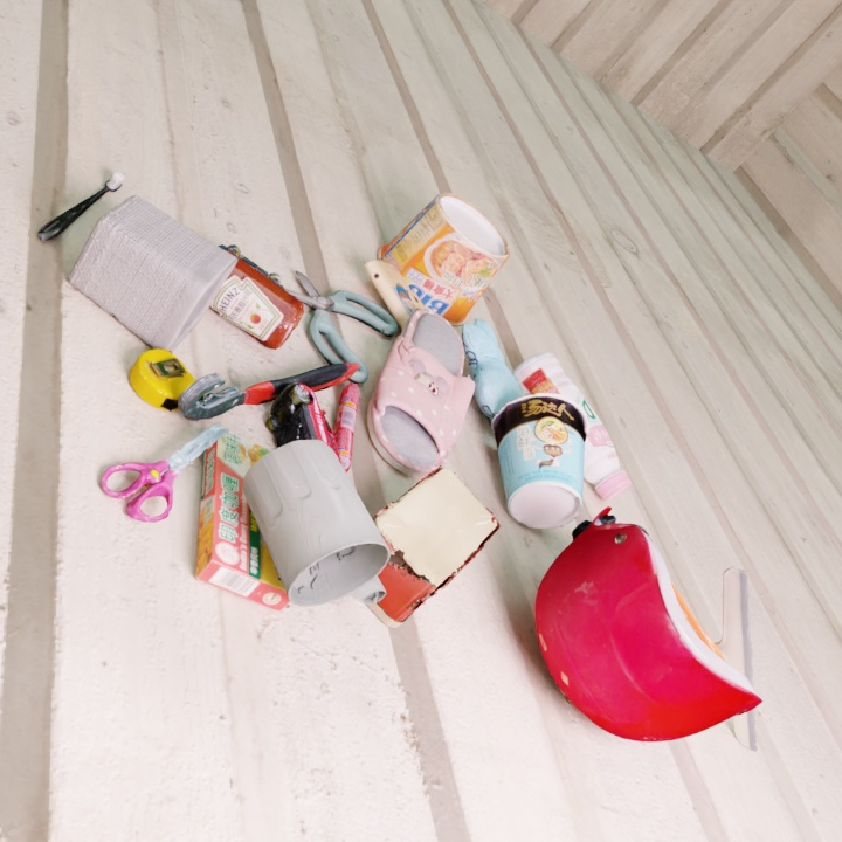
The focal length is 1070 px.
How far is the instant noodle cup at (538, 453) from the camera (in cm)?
117.0
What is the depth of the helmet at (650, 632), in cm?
98.8
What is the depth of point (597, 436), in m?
1.292
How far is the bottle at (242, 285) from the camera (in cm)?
106.3
